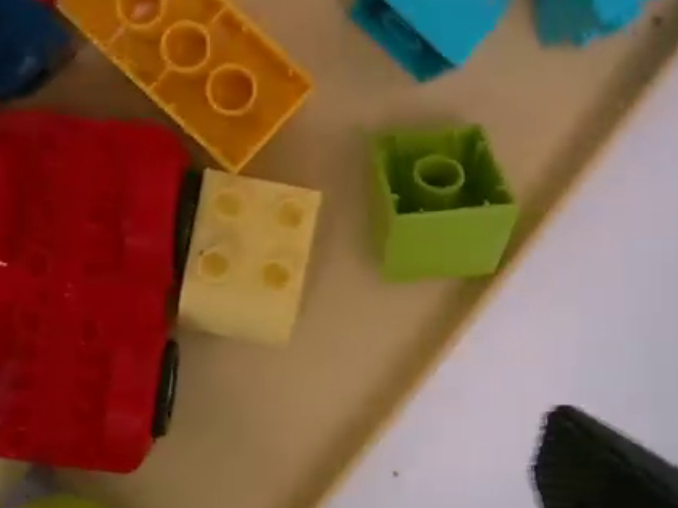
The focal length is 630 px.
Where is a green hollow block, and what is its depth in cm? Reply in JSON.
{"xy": [446, 212], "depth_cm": 15.9}
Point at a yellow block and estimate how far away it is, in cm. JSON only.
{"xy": [173, 33], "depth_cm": 16.4}
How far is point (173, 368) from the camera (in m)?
0.179
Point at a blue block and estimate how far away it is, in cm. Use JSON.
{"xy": [431, 2], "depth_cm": 15.9}
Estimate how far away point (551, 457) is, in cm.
9.0
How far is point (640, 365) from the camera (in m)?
0.195
